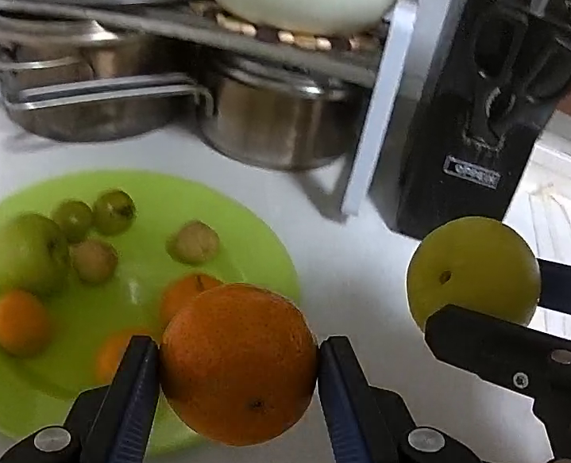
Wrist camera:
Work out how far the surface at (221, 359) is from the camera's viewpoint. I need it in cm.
about 11.0 cm
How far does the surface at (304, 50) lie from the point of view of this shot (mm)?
about 311 mm
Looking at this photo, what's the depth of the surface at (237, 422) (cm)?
about 11.1 cm
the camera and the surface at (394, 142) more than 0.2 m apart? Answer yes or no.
yes
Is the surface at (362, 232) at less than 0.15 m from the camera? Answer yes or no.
no
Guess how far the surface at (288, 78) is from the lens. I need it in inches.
about 14.2 in
